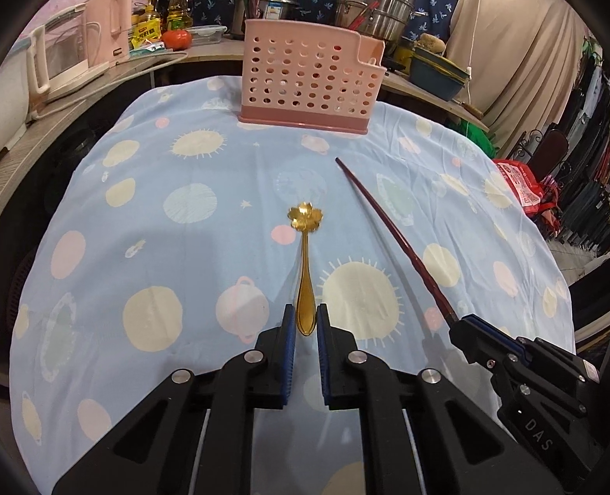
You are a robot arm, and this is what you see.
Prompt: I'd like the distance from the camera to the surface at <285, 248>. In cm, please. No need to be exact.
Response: 18 cm

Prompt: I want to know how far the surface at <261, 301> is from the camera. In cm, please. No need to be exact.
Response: 15 cm

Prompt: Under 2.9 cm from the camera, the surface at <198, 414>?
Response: nope

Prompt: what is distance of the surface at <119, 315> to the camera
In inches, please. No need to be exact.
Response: 5 in

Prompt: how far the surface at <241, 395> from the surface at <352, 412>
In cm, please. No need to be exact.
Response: 9 cm

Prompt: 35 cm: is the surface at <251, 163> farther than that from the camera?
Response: nope

